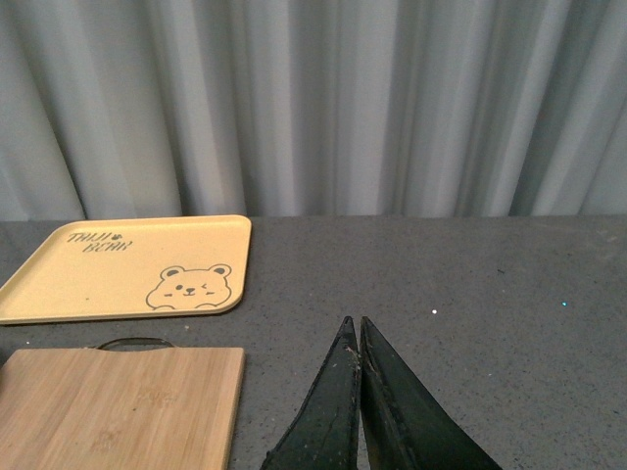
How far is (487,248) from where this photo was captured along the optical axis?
59.4 centimetres

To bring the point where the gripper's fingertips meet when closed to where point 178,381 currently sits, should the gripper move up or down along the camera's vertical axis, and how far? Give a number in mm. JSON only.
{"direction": "down", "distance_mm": 110}

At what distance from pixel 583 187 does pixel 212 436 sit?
68.9 cm

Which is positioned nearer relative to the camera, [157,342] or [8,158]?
[157,342]

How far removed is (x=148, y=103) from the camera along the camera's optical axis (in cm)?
57.9

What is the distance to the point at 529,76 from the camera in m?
0.554

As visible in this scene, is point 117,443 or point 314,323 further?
point 314,323

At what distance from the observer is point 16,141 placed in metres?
0.575

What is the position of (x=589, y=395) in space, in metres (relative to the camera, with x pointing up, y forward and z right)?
(-0.150, 0.372, 0.265)

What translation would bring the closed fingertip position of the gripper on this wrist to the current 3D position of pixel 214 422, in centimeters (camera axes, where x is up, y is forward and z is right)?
(-13.1, 22.6, -9.2)

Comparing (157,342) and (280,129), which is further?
(280,129)

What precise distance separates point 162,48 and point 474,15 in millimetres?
437

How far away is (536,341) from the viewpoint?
43.0cm

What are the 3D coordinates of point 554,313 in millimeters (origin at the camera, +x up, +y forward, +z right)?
(-90, 468, 291)

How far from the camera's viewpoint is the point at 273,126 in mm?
625

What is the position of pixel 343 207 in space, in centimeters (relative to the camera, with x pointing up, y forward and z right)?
(5.9, 70.6, 5.3)

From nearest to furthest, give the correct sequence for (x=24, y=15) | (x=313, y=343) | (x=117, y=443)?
(x=117, y=443), (x=313, y=343), (x=24, y=15)

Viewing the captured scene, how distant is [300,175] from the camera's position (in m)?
0.662

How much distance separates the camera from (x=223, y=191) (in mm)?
660

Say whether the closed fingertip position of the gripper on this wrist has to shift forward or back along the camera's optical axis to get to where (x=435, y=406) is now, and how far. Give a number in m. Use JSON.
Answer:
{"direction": "back", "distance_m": 0.031}

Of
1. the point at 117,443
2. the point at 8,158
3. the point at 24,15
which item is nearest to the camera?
the point at 117,443

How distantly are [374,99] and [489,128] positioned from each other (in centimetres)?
20.0

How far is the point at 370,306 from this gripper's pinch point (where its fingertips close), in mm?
388

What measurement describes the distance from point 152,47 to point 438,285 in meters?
0.522

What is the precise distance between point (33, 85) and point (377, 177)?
530 millimetres

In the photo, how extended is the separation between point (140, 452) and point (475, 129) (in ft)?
2.026

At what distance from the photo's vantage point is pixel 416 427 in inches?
2.51
